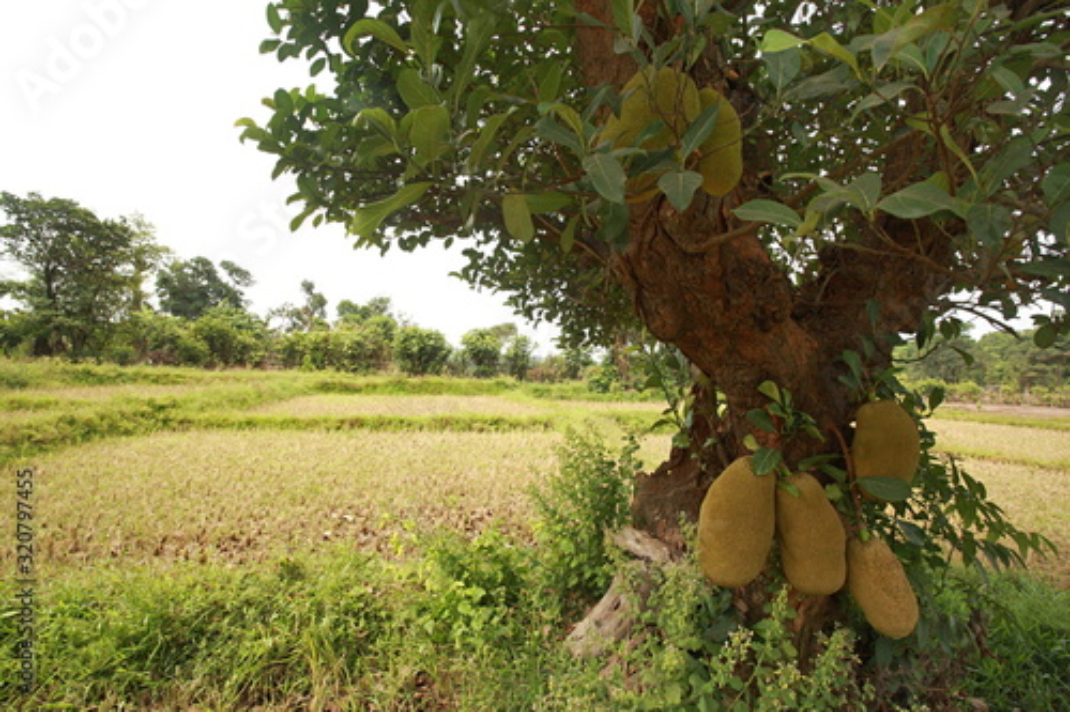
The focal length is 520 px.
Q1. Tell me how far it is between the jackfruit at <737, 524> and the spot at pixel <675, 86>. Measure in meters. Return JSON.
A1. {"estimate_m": 1.27}

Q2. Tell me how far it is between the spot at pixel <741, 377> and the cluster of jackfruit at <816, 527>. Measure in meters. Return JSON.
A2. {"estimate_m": 0.56}

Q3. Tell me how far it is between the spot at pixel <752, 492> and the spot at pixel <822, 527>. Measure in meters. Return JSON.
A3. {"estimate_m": 0.25}

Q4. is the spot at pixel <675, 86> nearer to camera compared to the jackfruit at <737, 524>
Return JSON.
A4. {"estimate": true}

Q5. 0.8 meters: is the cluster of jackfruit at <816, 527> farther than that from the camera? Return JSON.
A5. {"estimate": true}

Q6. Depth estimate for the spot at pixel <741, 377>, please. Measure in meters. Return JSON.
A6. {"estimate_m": 1.95}

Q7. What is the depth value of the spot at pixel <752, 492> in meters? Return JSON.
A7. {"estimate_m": 1.67}

